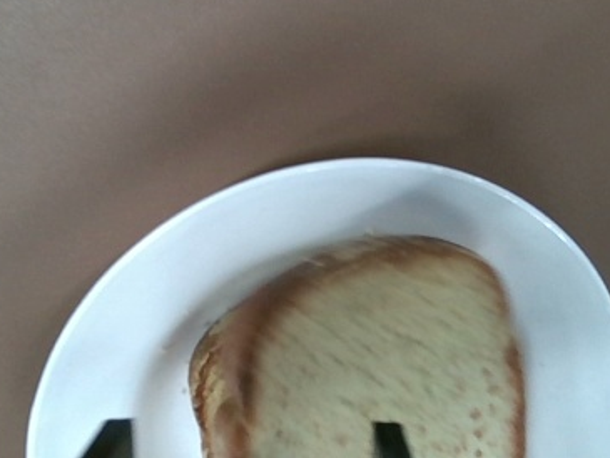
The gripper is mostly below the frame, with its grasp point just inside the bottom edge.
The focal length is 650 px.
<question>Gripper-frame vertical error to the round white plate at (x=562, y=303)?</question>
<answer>Up by 2.0 cm.</answer>
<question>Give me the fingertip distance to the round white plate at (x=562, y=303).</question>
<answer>~13.5 cm.</answer>
